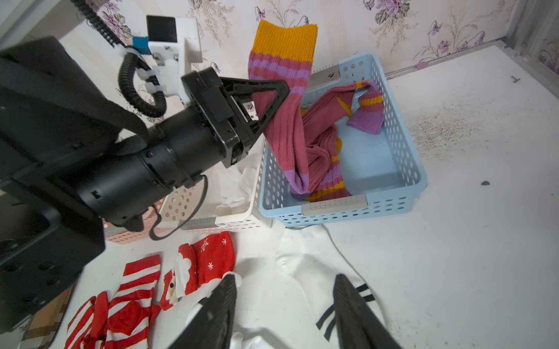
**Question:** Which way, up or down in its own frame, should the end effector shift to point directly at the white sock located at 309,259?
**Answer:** To aim directly at the white sock located at 309,259, the end effector must shift, in its own frame, down.

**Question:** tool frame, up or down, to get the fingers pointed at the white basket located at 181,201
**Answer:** You'd move down.

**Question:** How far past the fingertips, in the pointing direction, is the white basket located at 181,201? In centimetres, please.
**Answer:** 28.1 cm along the approach axis.

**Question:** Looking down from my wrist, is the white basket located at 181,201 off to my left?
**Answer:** yes

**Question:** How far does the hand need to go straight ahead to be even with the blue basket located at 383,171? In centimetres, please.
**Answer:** 23.1 cm along the approach axis.

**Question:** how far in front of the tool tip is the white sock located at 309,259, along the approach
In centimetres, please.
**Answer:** 14.9 cm forward.

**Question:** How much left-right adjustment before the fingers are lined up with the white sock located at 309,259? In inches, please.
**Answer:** Something like 1.6 in to the right.

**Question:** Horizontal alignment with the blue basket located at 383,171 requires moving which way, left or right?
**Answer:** Right, as far as I can tell.

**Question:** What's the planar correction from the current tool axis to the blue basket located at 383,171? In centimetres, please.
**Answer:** It's 16.7 cm to the right and 5.5 cm down in the gripper's frame.

